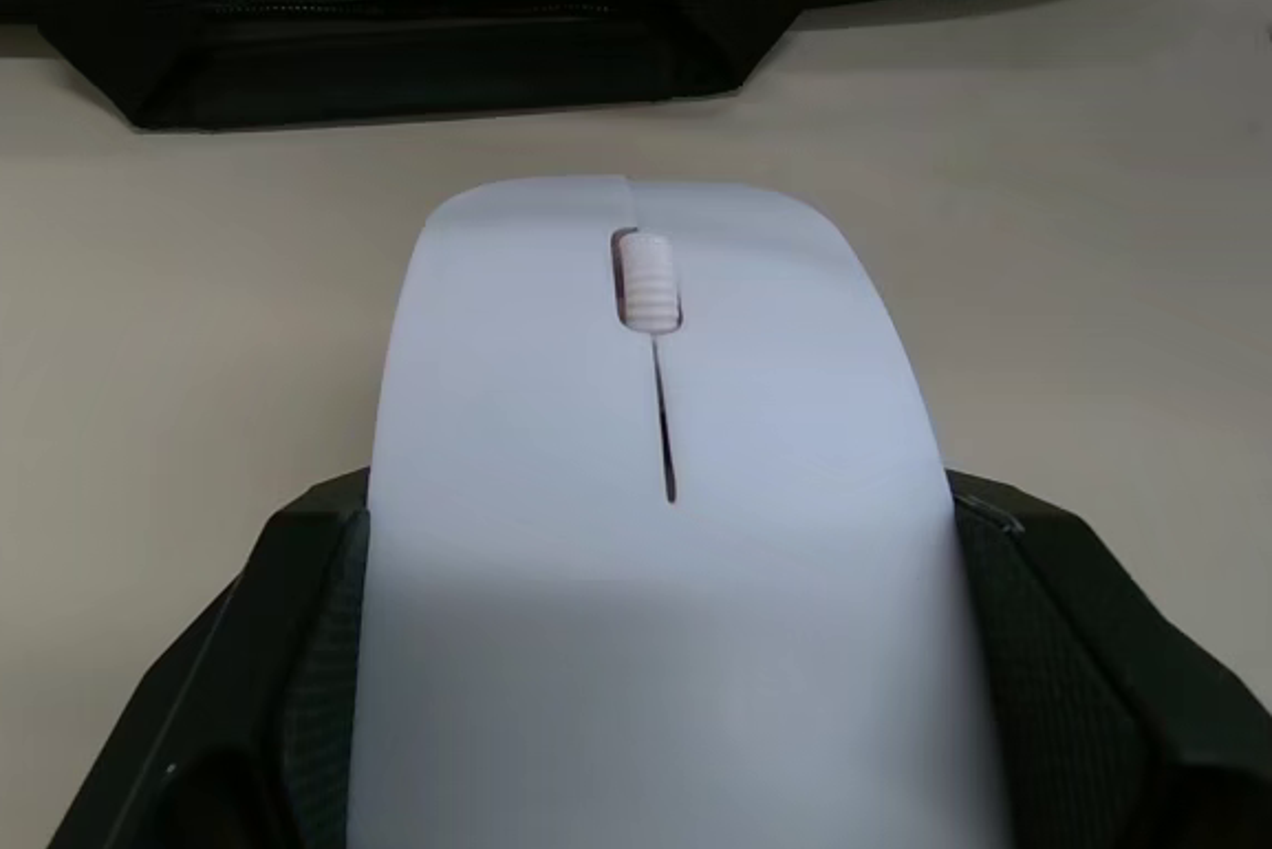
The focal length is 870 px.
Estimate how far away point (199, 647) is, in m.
0.07
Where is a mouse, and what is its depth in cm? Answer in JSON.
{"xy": [671, 680], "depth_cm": 7.1}
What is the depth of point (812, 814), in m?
0.07
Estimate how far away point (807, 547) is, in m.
0.08
